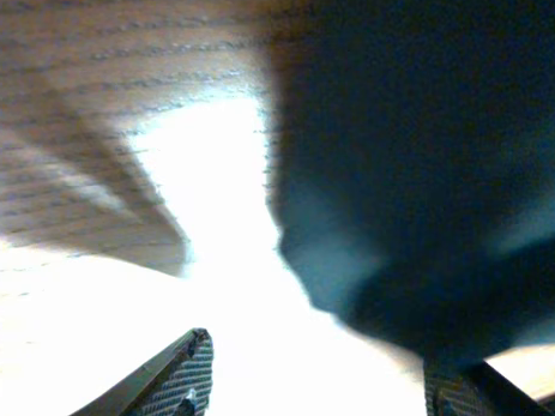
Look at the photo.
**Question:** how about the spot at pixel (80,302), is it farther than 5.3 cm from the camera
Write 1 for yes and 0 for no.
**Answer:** 1

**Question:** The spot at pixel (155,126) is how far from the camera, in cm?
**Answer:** 8.0 cm

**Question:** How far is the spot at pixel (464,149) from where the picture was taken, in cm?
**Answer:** 9.2 cm

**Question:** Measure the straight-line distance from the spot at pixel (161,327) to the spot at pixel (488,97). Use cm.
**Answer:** 10.6 cm

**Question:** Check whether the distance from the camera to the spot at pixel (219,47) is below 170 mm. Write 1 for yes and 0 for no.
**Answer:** 1

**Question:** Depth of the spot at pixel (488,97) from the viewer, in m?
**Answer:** 0.084 m

